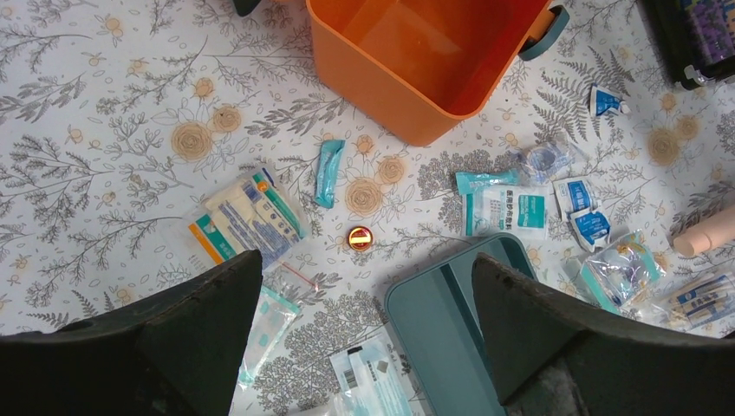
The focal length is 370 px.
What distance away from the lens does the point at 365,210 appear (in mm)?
392

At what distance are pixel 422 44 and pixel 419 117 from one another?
0.471ft

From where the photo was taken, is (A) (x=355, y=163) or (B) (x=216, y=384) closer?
(B) (x=216, y=384)

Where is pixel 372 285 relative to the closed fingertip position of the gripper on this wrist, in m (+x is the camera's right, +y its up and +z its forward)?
(0.005, -0.058, 0.240)

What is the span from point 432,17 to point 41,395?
0.444m

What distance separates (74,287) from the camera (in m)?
0.352

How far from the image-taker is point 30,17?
1.179ft

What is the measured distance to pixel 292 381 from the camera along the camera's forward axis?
0.374 meters

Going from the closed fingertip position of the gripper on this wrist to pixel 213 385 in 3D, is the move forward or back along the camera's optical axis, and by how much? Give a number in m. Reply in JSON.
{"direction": "back", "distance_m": 0.045}

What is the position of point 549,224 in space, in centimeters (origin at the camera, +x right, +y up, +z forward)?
(20.3, -1.4, 41.9)

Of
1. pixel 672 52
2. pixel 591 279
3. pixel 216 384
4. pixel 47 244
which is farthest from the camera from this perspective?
pixel 672 52

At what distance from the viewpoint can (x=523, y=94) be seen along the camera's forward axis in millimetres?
422

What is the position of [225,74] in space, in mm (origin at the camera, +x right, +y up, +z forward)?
(-147, 142, 380)

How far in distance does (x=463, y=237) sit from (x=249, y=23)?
0.319 metres

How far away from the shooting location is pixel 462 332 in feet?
1.302

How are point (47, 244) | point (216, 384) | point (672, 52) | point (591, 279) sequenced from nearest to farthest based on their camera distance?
point (216, 384), point (47, 244), point (591, 279), point (672, 52)

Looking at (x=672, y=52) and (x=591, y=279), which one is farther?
(x=672, y=52)

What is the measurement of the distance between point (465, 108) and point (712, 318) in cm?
38.7

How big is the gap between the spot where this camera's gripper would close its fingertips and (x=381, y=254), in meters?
0.245

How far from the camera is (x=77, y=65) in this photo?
0.362 meters

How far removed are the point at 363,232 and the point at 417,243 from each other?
6.0 cm

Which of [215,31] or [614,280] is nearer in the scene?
[215,31]

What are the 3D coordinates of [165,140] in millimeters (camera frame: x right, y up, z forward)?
(-203, 71, 370)

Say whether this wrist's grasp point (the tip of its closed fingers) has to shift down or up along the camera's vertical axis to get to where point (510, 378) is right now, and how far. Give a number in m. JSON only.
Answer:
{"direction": "down", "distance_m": 0.029}

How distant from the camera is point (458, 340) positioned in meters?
0.396

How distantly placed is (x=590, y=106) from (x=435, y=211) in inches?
8.88

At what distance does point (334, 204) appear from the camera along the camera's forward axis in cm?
38.8
